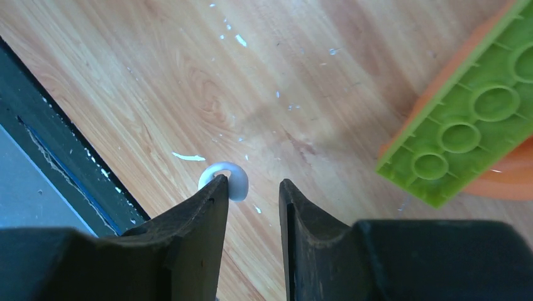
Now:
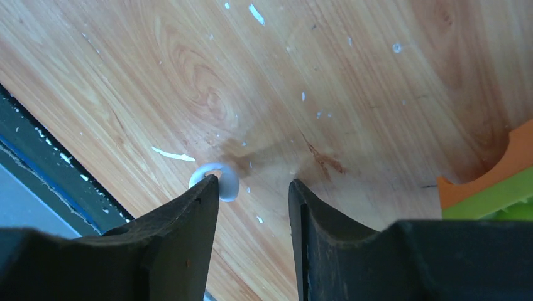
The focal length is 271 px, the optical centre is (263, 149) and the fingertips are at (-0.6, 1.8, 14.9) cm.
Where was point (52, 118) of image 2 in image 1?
[99, 137]
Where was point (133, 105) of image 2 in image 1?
[159, 118]
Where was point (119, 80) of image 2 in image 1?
[150, 99]
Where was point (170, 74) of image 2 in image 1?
[186, 90]
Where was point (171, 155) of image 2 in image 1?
[187, 158]
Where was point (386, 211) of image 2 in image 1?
[352, 184]
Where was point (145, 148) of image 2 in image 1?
[167, 154]
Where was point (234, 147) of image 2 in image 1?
[233, 143]
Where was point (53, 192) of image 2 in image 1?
[91, 207]
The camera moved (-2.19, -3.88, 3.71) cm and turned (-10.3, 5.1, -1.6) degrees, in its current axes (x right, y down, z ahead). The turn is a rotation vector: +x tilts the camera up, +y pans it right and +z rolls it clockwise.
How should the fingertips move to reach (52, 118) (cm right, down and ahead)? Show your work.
Same point in image 1: (99, 137)
Lens distortion: small
Without the rotation = (99, 137) rotated by (10.3, -5.1, 1.6) degrees = (60, 79)
Shift in y = 79 - 118 = -39 px
Pixels from centre = 79 - 149 = -70 px
Depth = (focal length * move down - pixels from centre * move ahead) / shift = (271 * (-3.88) - (-70) * 3.71) / (-39) = (-1051.48 - (-259.7)) / (-39) = -791.78 / (-39) = 20.3 cm
Right of the camera ~ -16.1 cm
Down from the camera ~ -2.4 cm
Offset = (right, down, depth) - fingertips = (-16.1, -2.4, 20.3) - (-0.6, 1.8, 14.9) = (-15.5, -4.2, 5.4) cm
Would closing now pinch that exact spot? no
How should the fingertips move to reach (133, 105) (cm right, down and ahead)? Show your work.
Same point in image 1: (159, 118)
Lens distortion: small
Without the rotation = (159, 118) rotated by (10.3, -5.1, 1.6) degrees = (127, 61)
Shift in y = 61 - 105 = -44 px
Pixels from centre = 61 - 149 = -88 px
Depth = (focal length * move down - pixels from centre * move ahead) / shift = (271 * (-3.88) - (-88) * 3.71) / (-44) = (-1051.48 - (-326.48)) / (-44) = -725 / (-44) = 16.5 cm
Right of the camera = (x - centre x) * depth / focal length = (133 - 263) * 16.5 / 271 = -7.9 cm
Down from the camera = (y - centre y) * depth / focal length = (105 - 149) * 16.5 / 271 = -2.7 cm
Offset = (right, down, depth) - fingertips = (-7.9, -2.7, 16.5) - (-0.6, 1.8, 14.9) = (-7.3, -4.5, 1.6) cm
Would closing now pinch that exact spot? no
